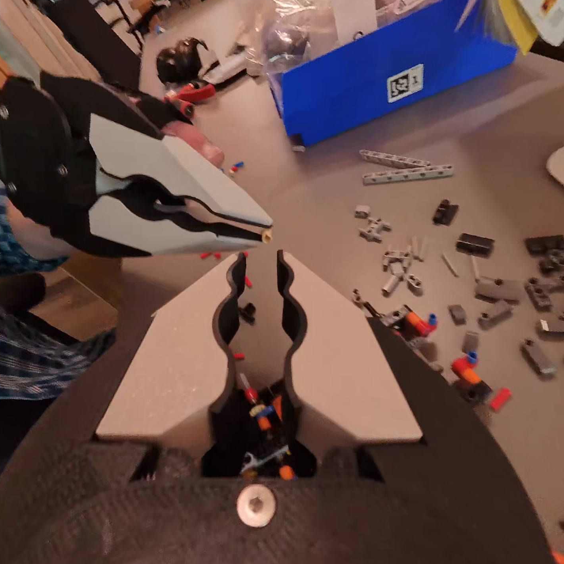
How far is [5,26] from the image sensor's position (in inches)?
122.89

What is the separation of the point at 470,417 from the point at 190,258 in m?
0.357

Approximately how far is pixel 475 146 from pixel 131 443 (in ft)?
1.332

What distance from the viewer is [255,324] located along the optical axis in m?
0.299

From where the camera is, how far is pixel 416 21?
1.141 ft

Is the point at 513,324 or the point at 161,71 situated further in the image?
the point at 161,71

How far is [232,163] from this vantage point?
0.488 meters

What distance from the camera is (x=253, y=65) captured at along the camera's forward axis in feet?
1.537

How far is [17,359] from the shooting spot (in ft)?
0.888

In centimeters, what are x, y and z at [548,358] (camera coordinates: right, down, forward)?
(16.3, 4.8, 20.9)

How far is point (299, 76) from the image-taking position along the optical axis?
367mm

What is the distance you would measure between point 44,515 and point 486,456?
0.256 feet

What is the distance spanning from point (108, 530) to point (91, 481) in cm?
1.2

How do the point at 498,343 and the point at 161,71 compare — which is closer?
the point at 498,343

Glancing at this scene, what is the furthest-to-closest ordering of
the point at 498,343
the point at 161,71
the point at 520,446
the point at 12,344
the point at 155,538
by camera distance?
the point at 161,71, the point at 12,344, the point at 498,343, the point at 520,446, the point at 155,538

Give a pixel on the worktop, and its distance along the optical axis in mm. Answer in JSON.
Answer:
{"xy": [312, 193], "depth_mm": 387}

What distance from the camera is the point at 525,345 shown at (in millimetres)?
217

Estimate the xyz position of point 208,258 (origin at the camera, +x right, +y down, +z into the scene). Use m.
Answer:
(-0.091, -0.028, 0.377)
